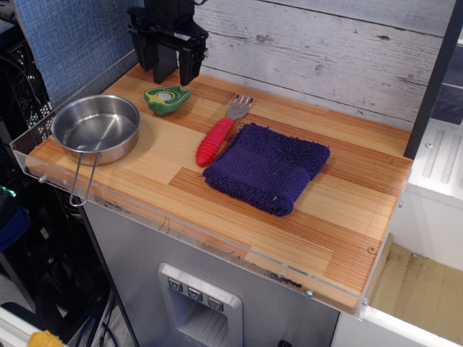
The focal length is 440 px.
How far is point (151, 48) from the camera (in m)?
0.518
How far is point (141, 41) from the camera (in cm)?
49.6
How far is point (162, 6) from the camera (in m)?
0.453
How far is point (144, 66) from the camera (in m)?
0.522
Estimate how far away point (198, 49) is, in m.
0.475
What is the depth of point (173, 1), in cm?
45.0
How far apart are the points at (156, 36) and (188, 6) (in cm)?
4.9
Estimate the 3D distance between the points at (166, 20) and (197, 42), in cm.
3.9
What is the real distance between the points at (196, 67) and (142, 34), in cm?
7.0
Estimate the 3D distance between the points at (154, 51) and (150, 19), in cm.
5.8
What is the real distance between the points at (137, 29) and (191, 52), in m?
0.073
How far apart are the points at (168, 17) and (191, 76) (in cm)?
7.4
